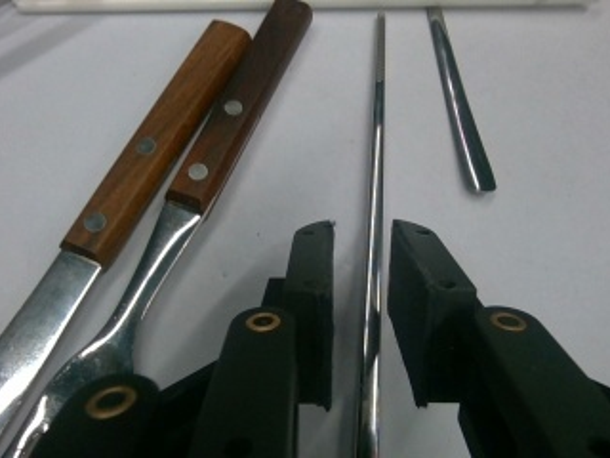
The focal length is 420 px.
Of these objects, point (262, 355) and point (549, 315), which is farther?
point (549, 315)

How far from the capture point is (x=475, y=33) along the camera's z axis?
174mm

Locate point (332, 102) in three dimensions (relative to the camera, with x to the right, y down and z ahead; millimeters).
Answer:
(10, -47, 154)

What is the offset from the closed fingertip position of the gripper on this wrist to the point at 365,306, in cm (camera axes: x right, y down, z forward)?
(0.3, 1.5, 0.8)

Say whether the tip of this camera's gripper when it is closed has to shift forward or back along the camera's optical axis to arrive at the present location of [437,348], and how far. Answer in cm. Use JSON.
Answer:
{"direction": "back", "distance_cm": 3.9}

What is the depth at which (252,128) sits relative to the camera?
14.0 cm

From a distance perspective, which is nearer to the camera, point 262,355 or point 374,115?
point 262,355

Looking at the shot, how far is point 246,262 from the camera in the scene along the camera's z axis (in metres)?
0.13

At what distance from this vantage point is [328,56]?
0.536 feet

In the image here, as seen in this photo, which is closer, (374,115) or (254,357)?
(254,357)

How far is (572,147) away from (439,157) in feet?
0.18

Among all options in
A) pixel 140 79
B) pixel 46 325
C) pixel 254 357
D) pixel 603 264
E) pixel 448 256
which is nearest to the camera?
pixel 254 357

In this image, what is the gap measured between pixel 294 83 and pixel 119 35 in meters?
0.07

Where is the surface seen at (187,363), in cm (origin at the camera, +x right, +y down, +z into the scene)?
(-3.1, 3.6, 11.3)

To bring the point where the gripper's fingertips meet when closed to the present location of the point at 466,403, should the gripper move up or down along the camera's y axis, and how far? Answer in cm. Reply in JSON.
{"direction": "down", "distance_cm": 2.2}

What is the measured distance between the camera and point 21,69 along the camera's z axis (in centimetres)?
15.3

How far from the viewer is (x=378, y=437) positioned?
0.11 metres

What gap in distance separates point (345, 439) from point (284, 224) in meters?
0.06

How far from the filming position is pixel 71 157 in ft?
0.45

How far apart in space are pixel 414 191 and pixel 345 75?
55mm

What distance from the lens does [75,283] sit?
11.5 centimetres

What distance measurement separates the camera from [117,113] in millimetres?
147

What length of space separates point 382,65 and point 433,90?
0.074 ft

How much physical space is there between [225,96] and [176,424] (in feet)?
0.35

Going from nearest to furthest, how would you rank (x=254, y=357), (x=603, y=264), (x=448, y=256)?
(x=254, y=357) → (x=448, y=256) → (x=603, y=264)

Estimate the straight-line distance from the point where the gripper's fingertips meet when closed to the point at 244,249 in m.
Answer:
0.04

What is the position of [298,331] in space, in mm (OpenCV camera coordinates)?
(-1, 18, 74)
